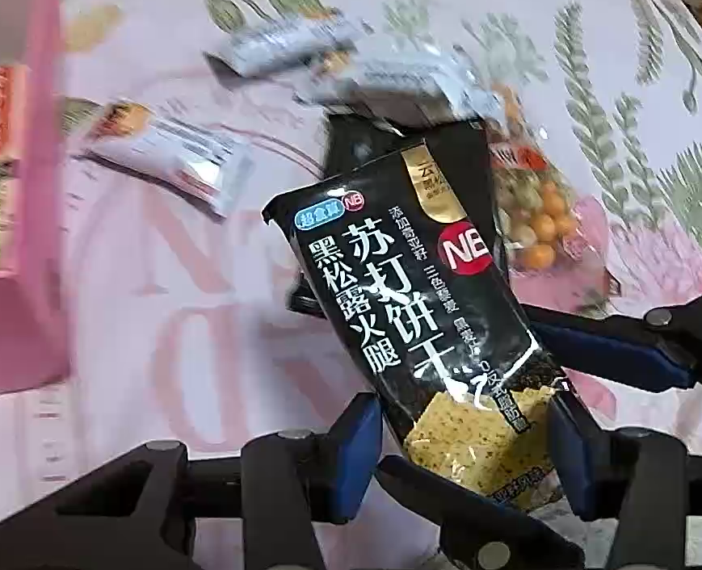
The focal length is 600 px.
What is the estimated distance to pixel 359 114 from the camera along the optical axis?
0.370 metres

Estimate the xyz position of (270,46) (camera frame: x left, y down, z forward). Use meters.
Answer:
(0.053, -0.144, 0.349)

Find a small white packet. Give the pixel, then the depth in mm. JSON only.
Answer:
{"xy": [170, 155], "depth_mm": 305}

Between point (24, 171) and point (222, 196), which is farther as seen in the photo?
point (222, 196)

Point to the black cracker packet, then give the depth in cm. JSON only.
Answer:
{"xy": [420, 324], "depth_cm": 17.1}

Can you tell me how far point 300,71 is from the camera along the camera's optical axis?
1.235 ft

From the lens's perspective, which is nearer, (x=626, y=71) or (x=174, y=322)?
(x=174, y=322)

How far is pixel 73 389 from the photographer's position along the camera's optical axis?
263 millimetres

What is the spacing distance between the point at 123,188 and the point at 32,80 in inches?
4.40

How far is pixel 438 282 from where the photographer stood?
17.4 cm

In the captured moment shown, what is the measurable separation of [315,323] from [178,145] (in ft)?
0.387

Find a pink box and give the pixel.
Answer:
(37,107)

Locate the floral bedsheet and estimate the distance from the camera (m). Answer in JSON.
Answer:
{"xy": [656, 74], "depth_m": 0.480}

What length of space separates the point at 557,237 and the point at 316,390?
16.7cm

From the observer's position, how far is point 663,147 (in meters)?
0.435

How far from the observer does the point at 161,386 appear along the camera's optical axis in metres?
0.274

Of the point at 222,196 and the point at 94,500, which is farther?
the point at 222,196

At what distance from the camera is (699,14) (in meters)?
1.553

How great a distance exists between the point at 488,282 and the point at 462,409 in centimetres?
3.8

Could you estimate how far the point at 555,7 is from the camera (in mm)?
490

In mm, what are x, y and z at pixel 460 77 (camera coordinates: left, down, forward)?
(-63, -125, 344)
